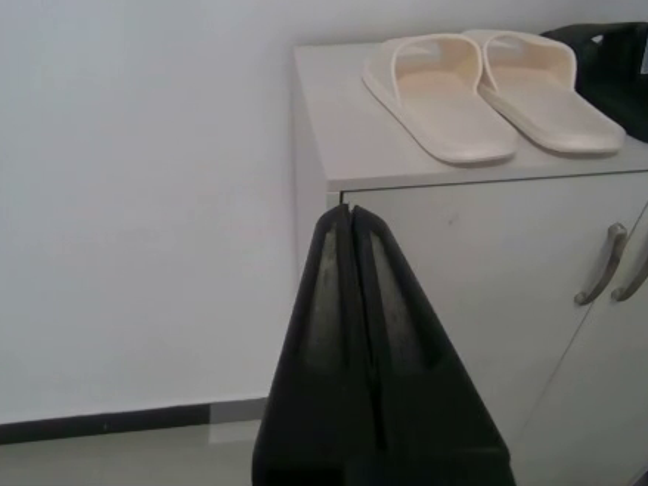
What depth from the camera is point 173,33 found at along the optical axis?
1.604ft

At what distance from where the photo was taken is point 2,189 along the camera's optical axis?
1.834 ft

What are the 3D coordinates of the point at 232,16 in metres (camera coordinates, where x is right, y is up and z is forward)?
(-0.095, 0.234, 0.491)

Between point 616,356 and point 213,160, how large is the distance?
0.494m

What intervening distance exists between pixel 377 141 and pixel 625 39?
0.789 feet

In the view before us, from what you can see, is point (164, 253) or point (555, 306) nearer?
point (555, 306)

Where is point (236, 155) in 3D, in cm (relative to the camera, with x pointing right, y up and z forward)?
(-10.7, 10.7, 58.1)

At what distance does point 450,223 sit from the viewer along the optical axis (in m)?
0.340

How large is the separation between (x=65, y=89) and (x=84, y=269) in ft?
0.833

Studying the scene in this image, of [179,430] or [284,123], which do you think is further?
[179,430]

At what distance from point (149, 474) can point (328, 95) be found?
2.522 ft

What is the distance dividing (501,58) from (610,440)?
21.06 inches

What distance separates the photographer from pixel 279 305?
0.742 m

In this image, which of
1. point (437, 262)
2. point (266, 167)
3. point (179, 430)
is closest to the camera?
point (437, 262)

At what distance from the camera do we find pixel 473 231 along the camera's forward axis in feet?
1.142

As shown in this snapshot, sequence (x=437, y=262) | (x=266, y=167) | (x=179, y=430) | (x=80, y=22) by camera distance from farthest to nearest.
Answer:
(x=179, y=430)
(x=266, y=167)
(x=80, y=22)
(x=437, y=262)

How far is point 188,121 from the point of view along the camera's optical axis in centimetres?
54.8

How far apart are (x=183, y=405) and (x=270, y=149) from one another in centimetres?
53.8

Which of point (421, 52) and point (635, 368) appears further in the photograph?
point (635, 368)

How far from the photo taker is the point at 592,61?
0.413 metres

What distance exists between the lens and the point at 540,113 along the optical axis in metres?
0.343

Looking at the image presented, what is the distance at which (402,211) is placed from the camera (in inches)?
12.73

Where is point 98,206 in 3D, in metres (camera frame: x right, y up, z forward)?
(-0.284, 0.047, 0.593)
